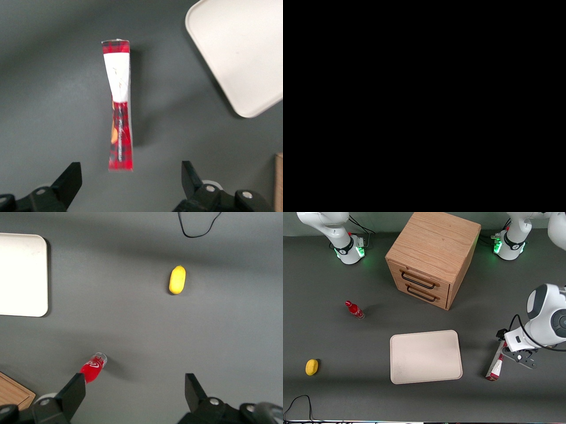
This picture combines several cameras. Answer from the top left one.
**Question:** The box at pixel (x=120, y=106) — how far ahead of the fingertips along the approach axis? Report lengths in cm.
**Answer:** 10.4 cm

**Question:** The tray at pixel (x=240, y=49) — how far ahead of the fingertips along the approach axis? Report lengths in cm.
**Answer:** 21.3 cm

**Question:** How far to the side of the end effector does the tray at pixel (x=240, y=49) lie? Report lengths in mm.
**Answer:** 216 mm right

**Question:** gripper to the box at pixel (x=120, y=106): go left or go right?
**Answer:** left

